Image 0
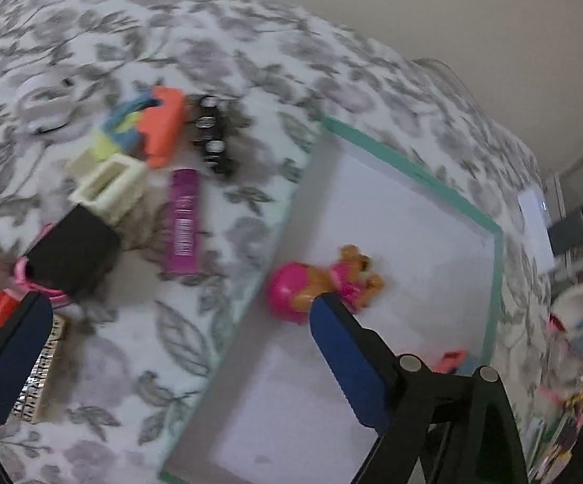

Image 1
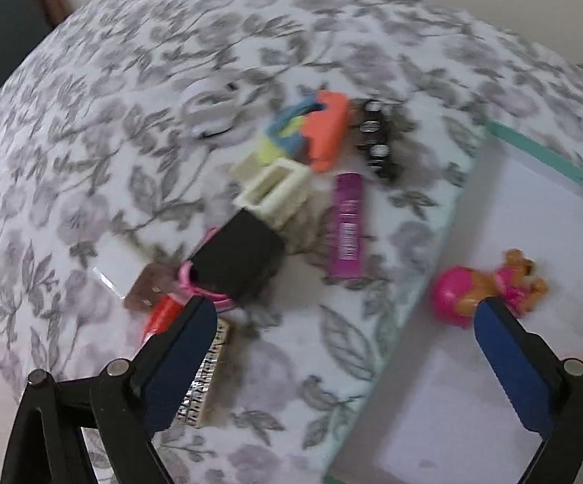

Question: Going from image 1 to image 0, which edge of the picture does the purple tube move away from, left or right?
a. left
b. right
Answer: b

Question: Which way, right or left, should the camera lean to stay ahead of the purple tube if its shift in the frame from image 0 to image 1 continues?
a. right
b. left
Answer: a

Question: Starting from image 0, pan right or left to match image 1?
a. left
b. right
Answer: a

